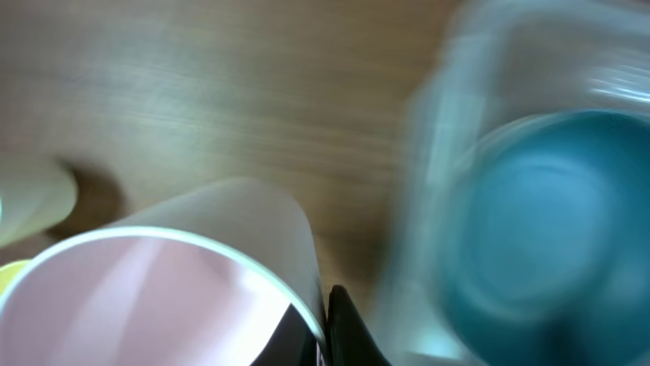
Tell me how far into the scene the blurred container at <436, 132> sits, measured from the camera.
[A] 94 millimeters
[B] 291 millimeters
[C] 165 millimeters
[D] 511 millimeters

B

depth of the spot at pixel <474, 39>
[A] 288 millimeters
[B] 423 millimeters

A

The spot at pixel <569, 258> closer than 500 millimeters to the lens?
[A] No
[B] Yes

B

am i right that the spot at pixel <115, 283> is further from camera than the spot at pixel <258, 124>
[A] Yes
[B] No

B

How far away does the spot at pixel <569, 82> sit from the point where this was shot?
[A] 105 millimeters
[B] 175 millimeters
[C] 292 millimeters
[D] 487 millimeters

C

How far would I have to move to get from the blurred container at <436, 132> to the spot at pixel <569, 258> in a straight line?
[A] 156 millimeters
[B] 35 millimeters
[C] 330 millimeters
[D] 74 millimeters

A

If I drew a straight line from the spot at pixel <215, 68> to the spot at pixel <115, 283>, how long would it be?
[A] 444 millimeters
[B] 102 millimeters
[C] 213 millimeters
[D] 49 millimeters

C

